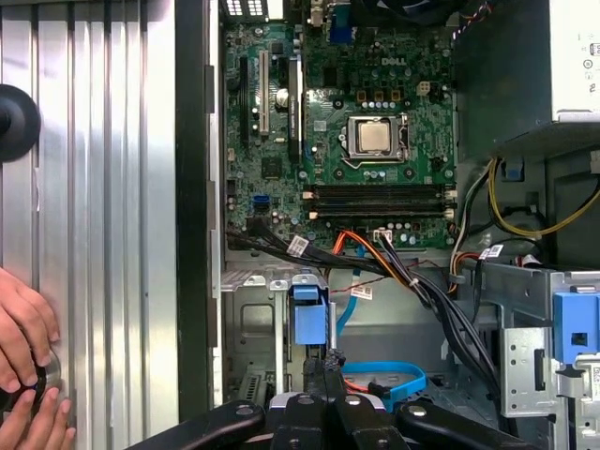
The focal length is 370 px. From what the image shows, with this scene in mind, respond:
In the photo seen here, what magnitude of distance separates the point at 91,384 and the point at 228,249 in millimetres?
218

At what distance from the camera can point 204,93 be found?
0.785 feet

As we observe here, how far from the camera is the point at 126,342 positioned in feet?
1.342

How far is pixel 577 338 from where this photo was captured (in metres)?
0.249

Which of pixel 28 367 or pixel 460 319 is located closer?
pixel 460 319

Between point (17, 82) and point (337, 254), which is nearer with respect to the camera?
point (337, 254)

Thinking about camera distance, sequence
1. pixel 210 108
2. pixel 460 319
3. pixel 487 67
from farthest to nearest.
pixel 487 67, pixel 460 319, pixel 210 108

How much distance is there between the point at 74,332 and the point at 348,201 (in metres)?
0.333

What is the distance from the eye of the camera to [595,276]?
246 millimetres

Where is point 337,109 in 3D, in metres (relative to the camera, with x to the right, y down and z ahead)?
(0.042, -0.129, 0.395)

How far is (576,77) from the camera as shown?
0.845 feet

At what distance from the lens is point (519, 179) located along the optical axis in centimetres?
40.9

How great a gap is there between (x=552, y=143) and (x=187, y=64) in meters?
0.305

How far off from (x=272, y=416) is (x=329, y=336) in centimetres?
15.1

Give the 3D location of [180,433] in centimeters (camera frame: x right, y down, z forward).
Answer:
(-3.2, 5.4, 9.9)

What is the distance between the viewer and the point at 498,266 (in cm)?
30.8

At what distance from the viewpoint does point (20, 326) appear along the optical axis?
367mm

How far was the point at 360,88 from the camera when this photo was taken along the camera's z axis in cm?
39.6

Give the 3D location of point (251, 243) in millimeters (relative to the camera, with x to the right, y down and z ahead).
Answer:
(-43, 12, 342)

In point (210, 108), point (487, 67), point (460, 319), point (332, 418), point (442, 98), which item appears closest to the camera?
point (332, 418)

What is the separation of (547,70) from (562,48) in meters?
0.017

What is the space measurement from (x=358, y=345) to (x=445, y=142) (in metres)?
0.241
